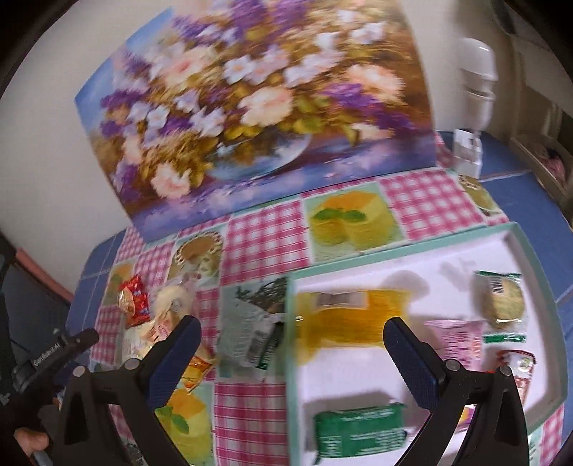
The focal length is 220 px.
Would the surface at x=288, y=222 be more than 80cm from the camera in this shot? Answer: no
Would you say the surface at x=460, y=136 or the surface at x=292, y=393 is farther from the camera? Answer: surface at x=460, y=136
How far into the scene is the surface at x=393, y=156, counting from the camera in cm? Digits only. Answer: 28.7
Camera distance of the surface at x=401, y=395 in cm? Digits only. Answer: 14.7
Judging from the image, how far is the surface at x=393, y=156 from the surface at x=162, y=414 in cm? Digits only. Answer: 49.7
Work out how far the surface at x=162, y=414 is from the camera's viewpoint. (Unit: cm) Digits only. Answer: 19.6
